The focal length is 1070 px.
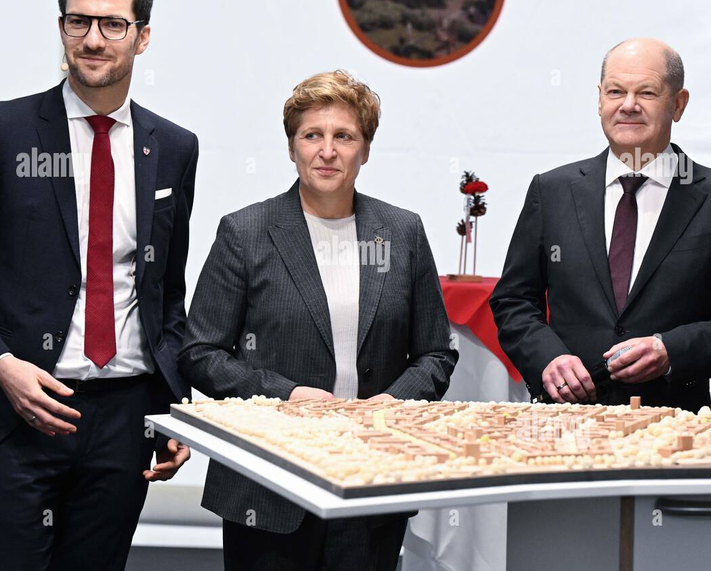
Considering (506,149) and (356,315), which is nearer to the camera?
(356,315)

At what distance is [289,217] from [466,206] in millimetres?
2068

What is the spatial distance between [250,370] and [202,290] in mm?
266

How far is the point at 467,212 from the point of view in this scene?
16.4ft

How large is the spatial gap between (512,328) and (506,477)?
1.19 meters

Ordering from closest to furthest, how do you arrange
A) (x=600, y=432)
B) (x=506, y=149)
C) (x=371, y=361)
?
(x=600, y=432), (x=371, y=361), (x=506, y=149)

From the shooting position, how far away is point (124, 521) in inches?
117

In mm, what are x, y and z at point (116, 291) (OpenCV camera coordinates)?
(-651, 17, 2913)

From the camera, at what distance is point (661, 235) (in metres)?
3.16

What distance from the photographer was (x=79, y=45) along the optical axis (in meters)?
2.89

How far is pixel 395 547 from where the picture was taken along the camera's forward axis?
2859 mm

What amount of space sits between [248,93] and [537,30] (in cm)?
148

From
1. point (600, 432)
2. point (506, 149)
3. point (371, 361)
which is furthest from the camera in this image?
point (506, 149)

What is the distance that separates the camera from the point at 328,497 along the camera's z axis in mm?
1926

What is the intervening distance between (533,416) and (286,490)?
937 millimetres

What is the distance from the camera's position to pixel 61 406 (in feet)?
8.81

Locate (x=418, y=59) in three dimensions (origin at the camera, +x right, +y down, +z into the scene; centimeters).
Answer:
(31, -114, 539)

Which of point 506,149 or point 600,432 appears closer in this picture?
point 600,432

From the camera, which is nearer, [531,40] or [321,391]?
[321,391]

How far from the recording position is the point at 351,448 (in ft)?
7.13

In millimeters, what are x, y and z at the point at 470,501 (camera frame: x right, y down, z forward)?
(213, 401, 1991)

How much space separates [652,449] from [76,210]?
1601 millimetres

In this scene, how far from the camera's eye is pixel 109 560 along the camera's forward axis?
2957 mm
